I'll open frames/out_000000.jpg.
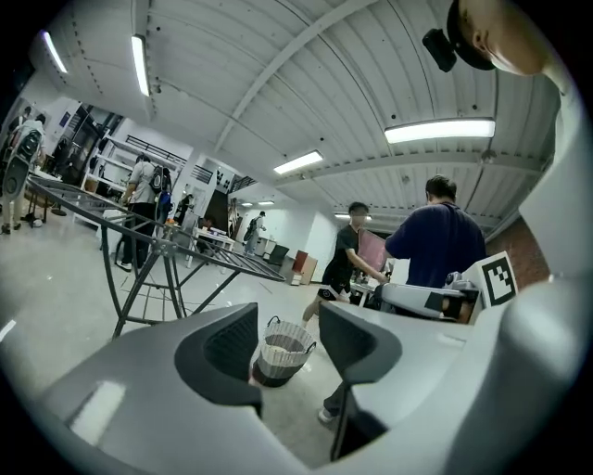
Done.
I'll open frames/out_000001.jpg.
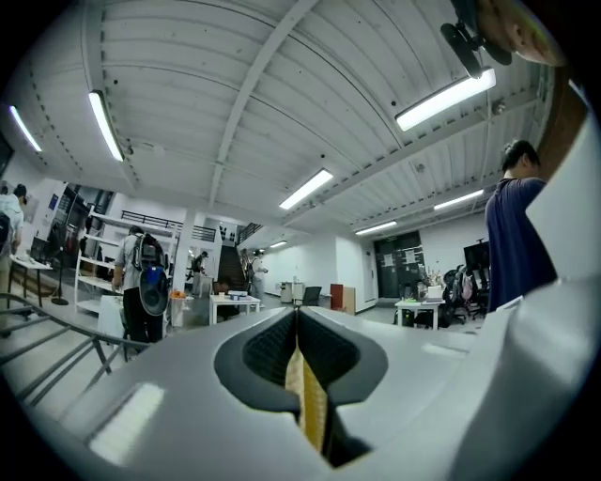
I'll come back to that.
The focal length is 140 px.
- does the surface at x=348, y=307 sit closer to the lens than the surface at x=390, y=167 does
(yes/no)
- No
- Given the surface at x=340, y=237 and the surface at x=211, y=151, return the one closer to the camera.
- The surface at x=211, y=151, I think.
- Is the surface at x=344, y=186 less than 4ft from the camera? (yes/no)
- No
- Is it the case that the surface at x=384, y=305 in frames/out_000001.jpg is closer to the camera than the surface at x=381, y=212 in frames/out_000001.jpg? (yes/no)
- No
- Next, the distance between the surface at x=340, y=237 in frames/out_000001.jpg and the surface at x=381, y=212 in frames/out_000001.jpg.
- Best guess: 4.6ft.
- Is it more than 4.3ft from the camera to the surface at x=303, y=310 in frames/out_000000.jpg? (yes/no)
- Yes
